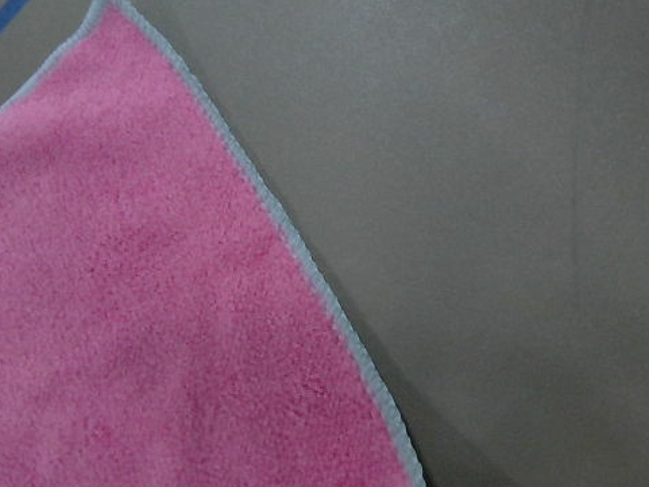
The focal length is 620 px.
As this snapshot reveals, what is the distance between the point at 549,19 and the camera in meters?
0.191

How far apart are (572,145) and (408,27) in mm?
67

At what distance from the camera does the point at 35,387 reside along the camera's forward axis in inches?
8.76

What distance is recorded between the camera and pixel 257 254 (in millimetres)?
204

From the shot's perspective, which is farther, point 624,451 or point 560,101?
point 560,101

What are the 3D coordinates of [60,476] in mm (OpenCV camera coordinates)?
(-90, 80, 212)

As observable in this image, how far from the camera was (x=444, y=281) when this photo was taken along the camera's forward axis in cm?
18.6

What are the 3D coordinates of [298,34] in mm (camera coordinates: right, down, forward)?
(-9, -74, 220)

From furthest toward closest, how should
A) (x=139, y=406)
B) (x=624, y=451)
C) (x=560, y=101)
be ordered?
1. (x=139, y=406)
2. (x=560, y=101)
3. (x=624, y=451)

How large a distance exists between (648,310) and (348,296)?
3.32 inches

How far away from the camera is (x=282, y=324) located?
19.6 centimetres

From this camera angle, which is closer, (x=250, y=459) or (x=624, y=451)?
(x=624, y=451)

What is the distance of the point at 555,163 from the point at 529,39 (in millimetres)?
41

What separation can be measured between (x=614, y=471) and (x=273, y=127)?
0.147 m

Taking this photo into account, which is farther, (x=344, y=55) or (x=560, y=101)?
(x=344, y=55)

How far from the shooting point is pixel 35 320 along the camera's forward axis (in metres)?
0.229

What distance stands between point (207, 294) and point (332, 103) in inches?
3.02

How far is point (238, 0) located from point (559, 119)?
4.90 inches

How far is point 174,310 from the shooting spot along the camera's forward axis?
0.688 ft

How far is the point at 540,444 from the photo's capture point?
0.169 metres

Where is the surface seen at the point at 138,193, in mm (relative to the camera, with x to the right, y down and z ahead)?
(-67, -18, 225)

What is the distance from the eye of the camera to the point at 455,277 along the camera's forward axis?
18.5cm

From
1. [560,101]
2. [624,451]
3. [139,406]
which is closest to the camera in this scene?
[624,451]
